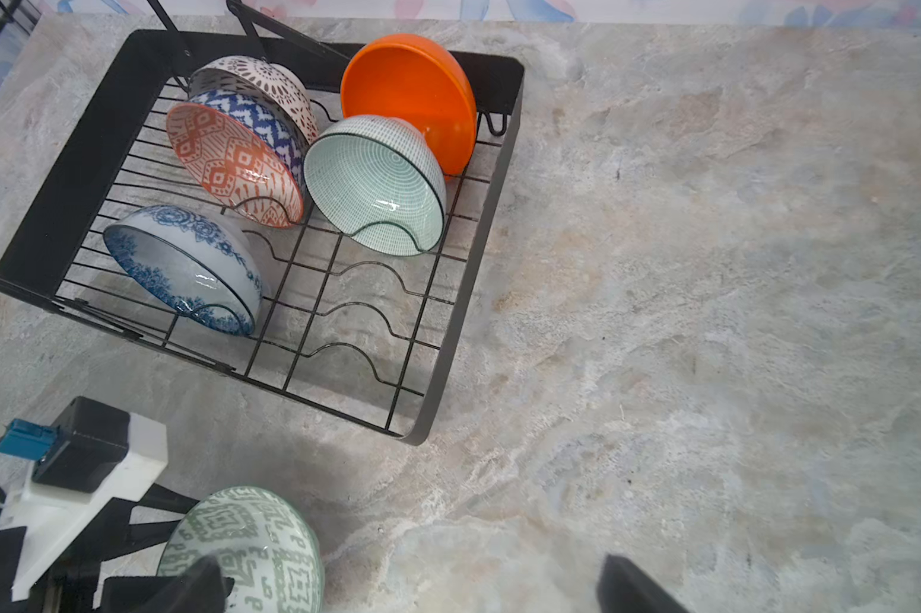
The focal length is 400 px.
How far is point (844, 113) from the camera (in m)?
0.315
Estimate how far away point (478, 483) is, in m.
0.296
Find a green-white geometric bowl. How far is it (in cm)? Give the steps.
Position in the image: (373, 174)
Opposite edges: (340, 121), (417, 253)
Apparent size = √((417 - 340)² + (253 - 121)²) = 153 px
Physical size ≈ 11.4 cm
Depth = focal length · physical size / apparent size = 400 · 11.4 / 153 = 29.8 cm
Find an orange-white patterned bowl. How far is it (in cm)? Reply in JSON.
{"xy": [231, 162], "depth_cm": 37.3}
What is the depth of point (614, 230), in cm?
32.6
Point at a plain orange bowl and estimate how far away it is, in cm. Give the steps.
Position in the image: (405, 80)
Opposite edges: (353, 57), (476, 129)
Apparent size = √((476 - 353)² + (129 - 57)²) = 143 px
Physical size ≈ 10.2 cm
Depth = focal length · physical size / apparent size = 400 · 10.2 / 143 = 28.5 cm
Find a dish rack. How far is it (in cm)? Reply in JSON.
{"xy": [353, 342], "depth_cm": 34.5}
